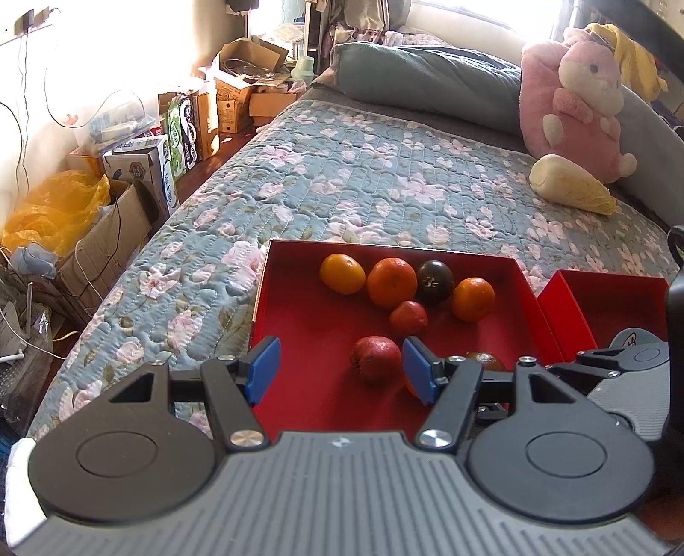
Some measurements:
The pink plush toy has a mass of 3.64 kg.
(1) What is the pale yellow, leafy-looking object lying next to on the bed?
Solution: It is lying next to the pink plush toy.
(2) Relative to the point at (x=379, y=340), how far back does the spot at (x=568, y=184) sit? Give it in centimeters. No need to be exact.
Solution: The gap is 22 cm.
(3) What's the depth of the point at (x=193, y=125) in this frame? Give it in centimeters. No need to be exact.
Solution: 128 cm, roughly.
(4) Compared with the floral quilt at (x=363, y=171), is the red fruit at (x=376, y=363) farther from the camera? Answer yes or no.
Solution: No
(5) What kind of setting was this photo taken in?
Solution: It was taken in a cluttered bedroom.
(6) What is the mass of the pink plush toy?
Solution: The pink plush toy has a mass of 3.64 kg.
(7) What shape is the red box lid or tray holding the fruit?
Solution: Rectangular
